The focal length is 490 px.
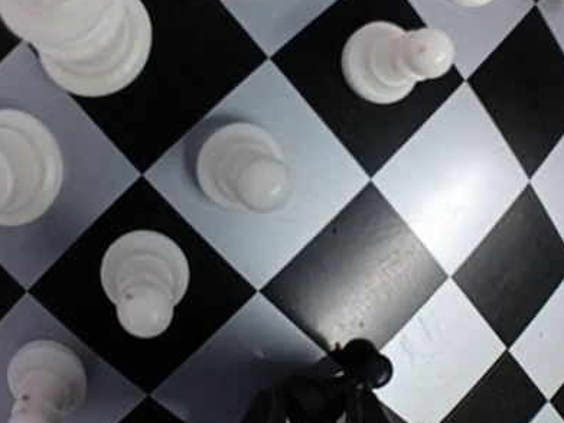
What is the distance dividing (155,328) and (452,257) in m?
0.069

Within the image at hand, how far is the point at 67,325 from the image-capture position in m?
0.086

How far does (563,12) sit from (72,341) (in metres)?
0.137

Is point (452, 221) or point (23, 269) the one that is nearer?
point (23, 269)

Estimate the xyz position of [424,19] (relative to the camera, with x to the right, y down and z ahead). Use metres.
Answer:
(0.030, -0.040, 0.095)

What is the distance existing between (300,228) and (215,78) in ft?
0.107

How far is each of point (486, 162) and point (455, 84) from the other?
0.065 feet

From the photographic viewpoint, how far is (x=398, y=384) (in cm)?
10.9

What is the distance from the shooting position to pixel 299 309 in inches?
3.88

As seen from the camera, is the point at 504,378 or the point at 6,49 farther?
the point at 504,378

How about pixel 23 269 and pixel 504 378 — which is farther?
pixel 504 378

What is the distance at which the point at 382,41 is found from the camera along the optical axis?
84mm

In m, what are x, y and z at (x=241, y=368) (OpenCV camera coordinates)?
(-0.008, 0.032, 0.097)

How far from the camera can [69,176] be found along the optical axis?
0.268ft

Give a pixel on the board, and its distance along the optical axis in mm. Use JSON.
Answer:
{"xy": [434, 197], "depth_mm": 103}

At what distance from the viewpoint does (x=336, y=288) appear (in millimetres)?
100

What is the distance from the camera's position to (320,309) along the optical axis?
0.100 metres

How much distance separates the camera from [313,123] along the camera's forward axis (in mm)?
92
